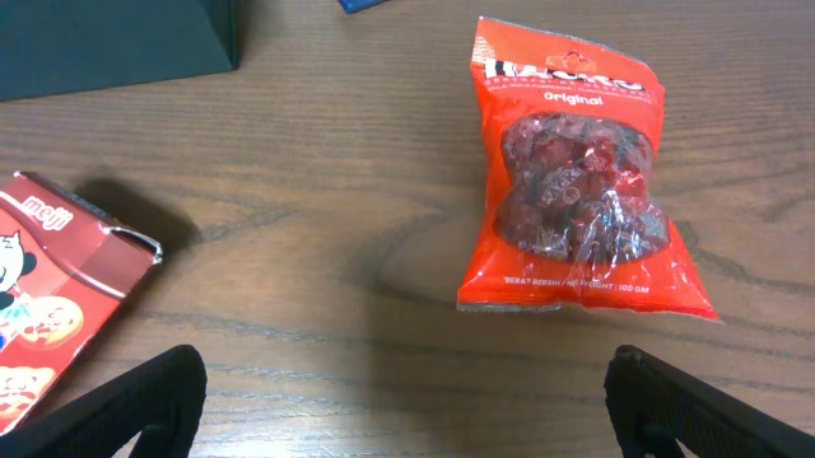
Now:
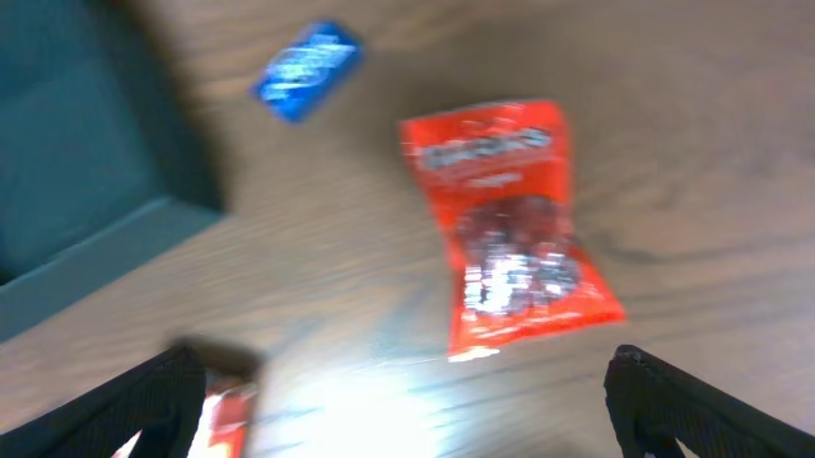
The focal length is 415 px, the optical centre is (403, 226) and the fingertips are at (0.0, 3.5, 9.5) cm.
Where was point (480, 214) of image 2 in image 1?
[544, 126]
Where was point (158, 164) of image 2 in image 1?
out of view
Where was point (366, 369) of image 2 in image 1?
[327, 293]
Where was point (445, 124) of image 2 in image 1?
[521, 38]
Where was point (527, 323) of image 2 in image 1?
[576, 284]
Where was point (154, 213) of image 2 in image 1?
out of view
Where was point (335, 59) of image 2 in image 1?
out of view
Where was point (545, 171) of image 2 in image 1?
[633, 107]
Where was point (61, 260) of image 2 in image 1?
out of view
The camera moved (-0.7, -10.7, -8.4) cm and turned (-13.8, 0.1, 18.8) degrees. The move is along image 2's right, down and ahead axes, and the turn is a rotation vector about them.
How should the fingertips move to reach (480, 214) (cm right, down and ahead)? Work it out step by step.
In image 1: (544, 126)
Lens distortion: small
Without the rotation = (544, 126) rotated by (13.8, -0.1, -18.8) degrees = (497, -33)
Parallax in y = -33 - 214 = -247 px
Pixels from centre = -33 - 226 = -259 px
Depth = (focal length · move down - pixels from centre · move ahead) / parallax = (415 · (-10.7) - (-259) · (-8.4)) / (-247) = (-4440.5 - 2175.6) / (-247) = -6616.1 / (-247) = 26.8 cm
Right of the camera = (x - centre x) · depth / focal length = (480 - 403) · 26.8 / 415 = 5.0 cm
Down from the camera = (y - centre y) · depth / focal length = (214 - 226) · 26.8 / 415 = -0.8 cm
Offset = (right, down, depth) - fingertips = (5.0, -0.8, 26.8) - (0.0, 3.5, 9.5) = (5.0, -4.3, 17.3) cm
Between the fingers? no
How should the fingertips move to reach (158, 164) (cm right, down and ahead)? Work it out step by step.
In image 1: out of view, so can't triangulate
Estimated depth ≈ 24.9 cm
Right of the camera ≈ -14.9 cm
Down from the camera ≈ -3.8 cm
Offset = (right, down, depth) - fingertips = (-14.9, -3.8, 24.9) - (0.0, 3.5, 9.5) = (-14.9, -7.3, 15.4) cm
Between the fingers? no
